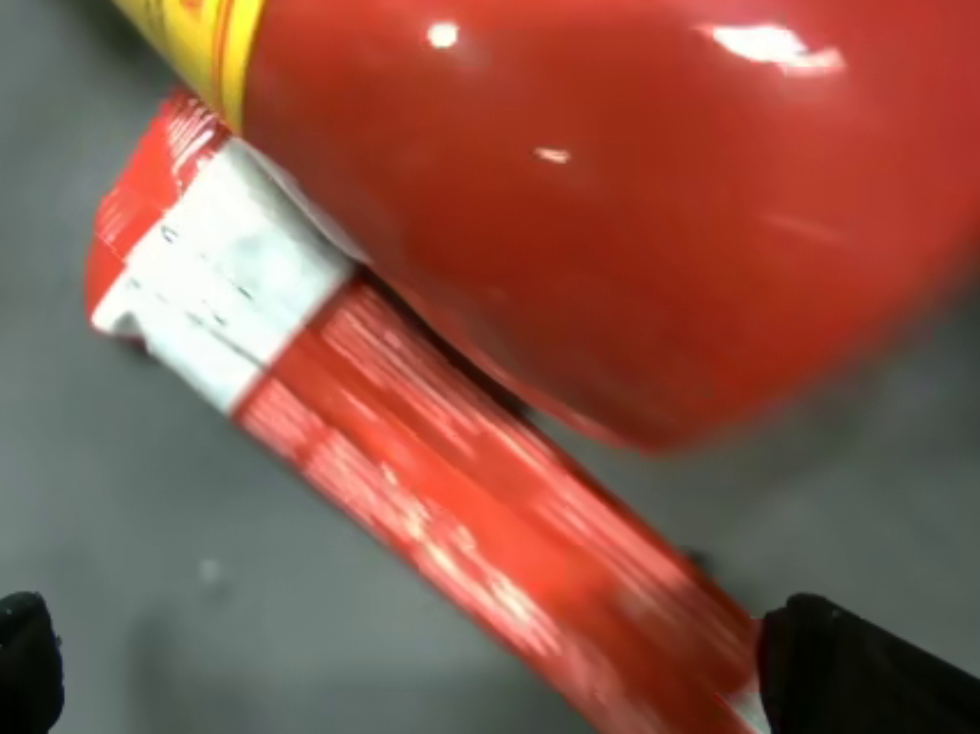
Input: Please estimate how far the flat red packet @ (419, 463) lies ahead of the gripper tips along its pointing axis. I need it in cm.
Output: About 1.6 cm.
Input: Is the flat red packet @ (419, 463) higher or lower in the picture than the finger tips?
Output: In the picture, the flat red packet @ (419, 463) appears higher than the finger tips.
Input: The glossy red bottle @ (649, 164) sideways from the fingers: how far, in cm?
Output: About 1.7 cm to the right.
